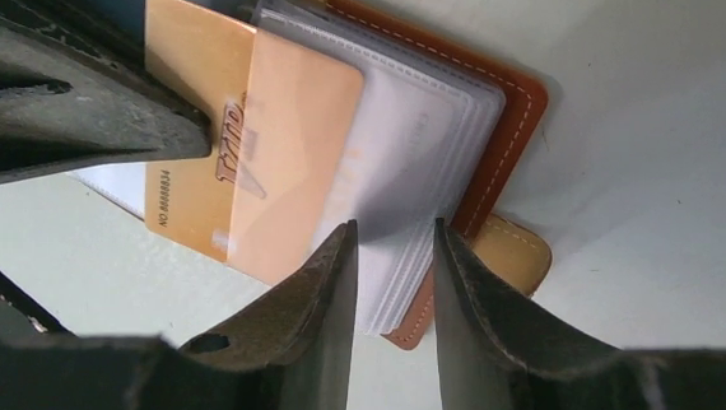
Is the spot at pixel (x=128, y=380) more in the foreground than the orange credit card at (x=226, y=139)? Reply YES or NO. YES
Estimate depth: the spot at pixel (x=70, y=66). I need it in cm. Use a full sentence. From where the picture was taken, the spot at pixel (x=70, y=66) is about 13.0 centimeters away.
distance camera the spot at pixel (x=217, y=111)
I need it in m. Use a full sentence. From where the picture was taken, the spot at pixel (x=217, y=111) is about 0.144 meters away.
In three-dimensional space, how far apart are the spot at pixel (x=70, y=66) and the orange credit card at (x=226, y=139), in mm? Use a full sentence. Measured in 3D, the distance from the spot at pixel (x=70, y=66) to the orange credit card at (x=226, y=139) is 39 millimeters.
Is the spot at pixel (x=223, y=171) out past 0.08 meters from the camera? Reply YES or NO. YES
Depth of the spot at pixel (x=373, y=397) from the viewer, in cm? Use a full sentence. The distance from the camera to the spot at pixel (x=373, y=397) is 21.9 centimeters.
